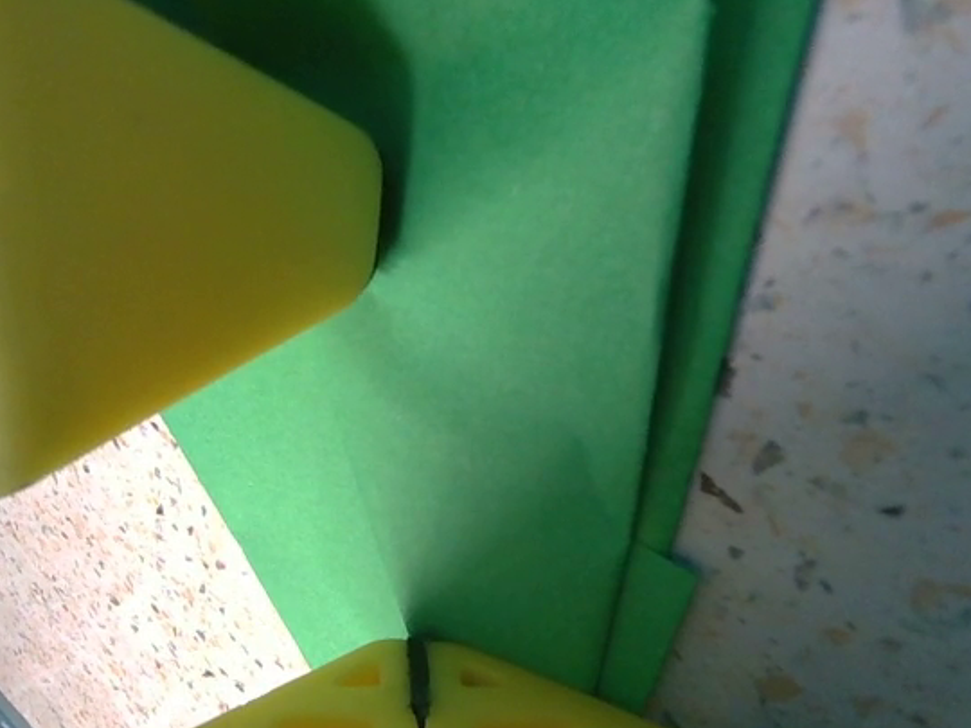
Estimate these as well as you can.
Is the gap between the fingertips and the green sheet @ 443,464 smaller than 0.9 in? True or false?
false
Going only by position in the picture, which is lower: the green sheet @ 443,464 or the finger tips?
the finger tips
